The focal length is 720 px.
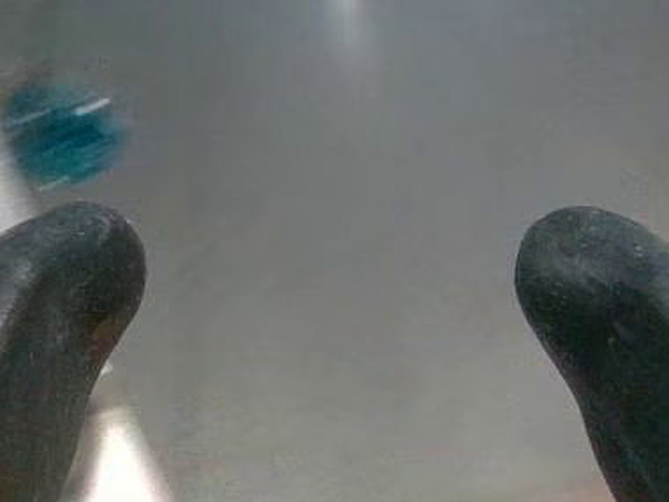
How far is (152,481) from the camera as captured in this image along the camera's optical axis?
61.5 cm

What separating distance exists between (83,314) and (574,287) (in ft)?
0.191

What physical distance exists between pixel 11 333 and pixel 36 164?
40.1cm

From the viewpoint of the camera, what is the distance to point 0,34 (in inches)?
15.12

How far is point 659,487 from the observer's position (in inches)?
3.03

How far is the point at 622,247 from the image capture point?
0.082 meters

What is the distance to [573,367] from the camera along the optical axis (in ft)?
0.315

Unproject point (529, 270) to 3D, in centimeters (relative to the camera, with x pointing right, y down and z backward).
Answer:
(2.6, 0.2, -9.8)

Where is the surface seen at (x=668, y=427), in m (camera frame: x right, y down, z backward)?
(0.033, 0.017, -0.074)

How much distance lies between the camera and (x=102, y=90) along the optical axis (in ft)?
1.340

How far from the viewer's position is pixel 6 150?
42.4cm

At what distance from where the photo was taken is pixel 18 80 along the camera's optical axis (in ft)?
1.309

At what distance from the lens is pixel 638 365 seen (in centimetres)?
7.8

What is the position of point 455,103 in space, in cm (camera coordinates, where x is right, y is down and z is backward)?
(7.4, -9.2, -44.7)
